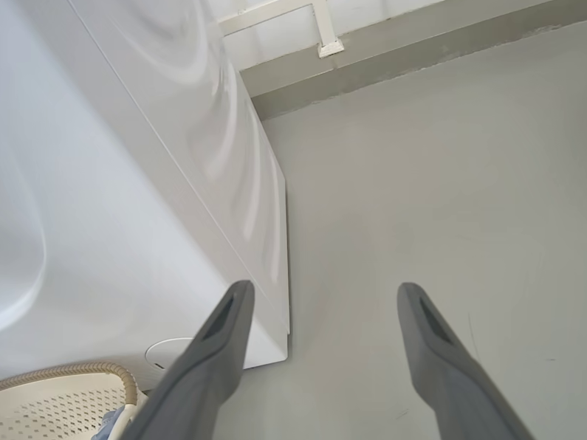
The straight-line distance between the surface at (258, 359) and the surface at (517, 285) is 13.2 in.
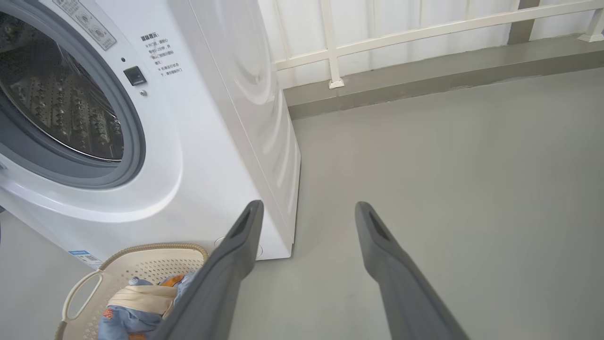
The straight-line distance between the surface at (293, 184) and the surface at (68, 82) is 22.9 in.
